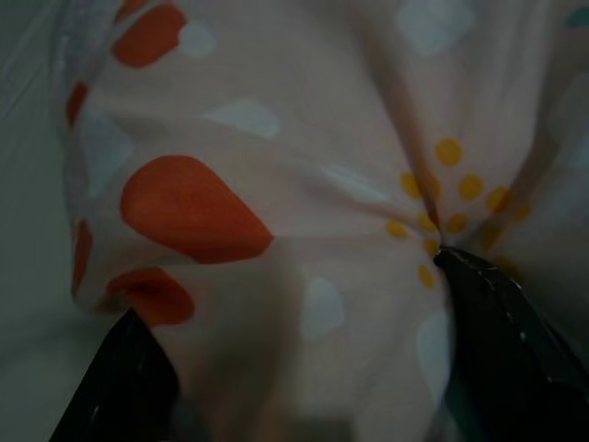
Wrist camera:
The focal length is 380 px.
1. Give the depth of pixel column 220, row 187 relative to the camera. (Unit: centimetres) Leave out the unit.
6.9
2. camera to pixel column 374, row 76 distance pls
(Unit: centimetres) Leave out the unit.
9.0
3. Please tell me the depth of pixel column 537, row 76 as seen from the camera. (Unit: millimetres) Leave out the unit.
87
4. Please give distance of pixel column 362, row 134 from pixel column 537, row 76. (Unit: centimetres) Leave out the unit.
4.3
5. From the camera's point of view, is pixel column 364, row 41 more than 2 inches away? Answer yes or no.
yes
